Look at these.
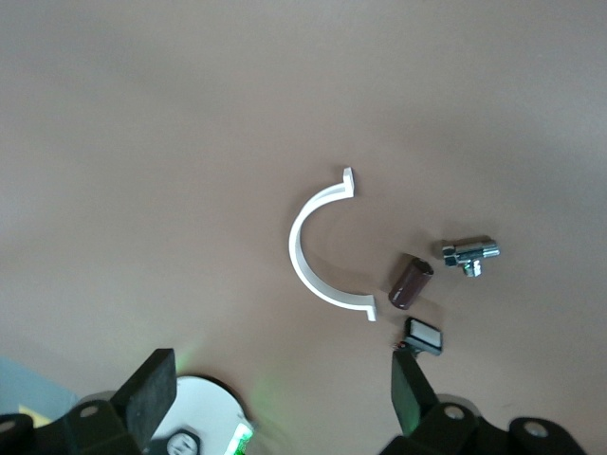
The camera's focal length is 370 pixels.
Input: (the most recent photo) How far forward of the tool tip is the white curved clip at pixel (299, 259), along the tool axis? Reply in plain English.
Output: Roughly 30.2 centimeters.
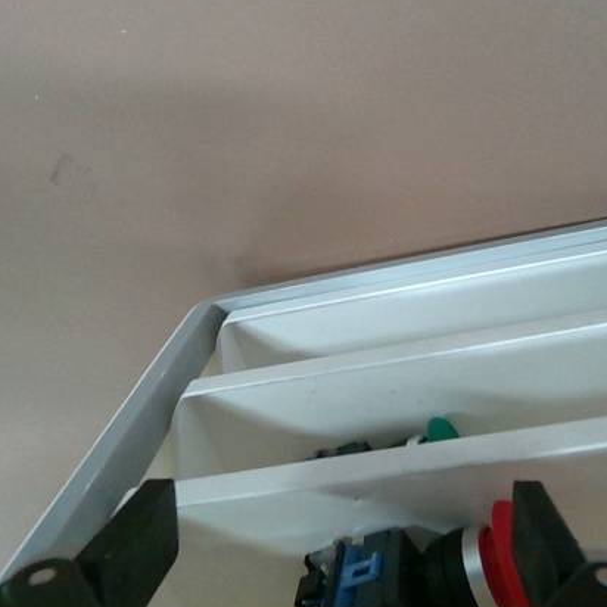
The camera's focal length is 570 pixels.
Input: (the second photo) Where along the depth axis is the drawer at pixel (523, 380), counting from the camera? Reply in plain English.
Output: Looks like 23.7 centimeters.
